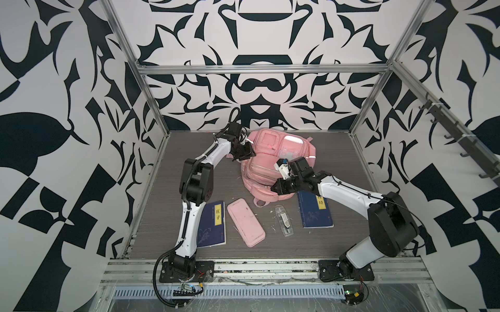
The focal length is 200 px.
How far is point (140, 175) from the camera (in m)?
0.962
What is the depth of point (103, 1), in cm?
73.1
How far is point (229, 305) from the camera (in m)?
0.689
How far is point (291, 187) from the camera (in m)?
0.769
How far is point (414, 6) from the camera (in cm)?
77.9
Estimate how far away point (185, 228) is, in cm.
63.4
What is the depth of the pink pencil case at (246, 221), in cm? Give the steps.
True span: about 20.7 cm
Edge pixels: (233, 200), (258, 242)
Span in the image = sqrt((258 - 233)^2 + (242 - 200)^2) = 49 px
Depth = focal length * true span / span in the image = 200 * 20.7 / 49 = 84.5 cm
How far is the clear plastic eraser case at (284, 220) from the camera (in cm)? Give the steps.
True span: about 13.8 cm
Edge pixels: (279, 204), (289, 235)
Span in the image = sqrt((289 - 279)^2 + (235 - 204)^2) = 33 px
Depth = focal length * true span / span in the image = 200 * 13.8 / 33 = 83.6 cm
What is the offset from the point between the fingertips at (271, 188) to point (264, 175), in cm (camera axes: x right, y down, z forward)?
-2.8, -4.8, 8.4
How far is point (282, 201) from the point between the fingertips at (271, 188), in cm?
10.1
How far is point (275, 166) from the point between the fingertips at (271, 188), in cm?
10.7
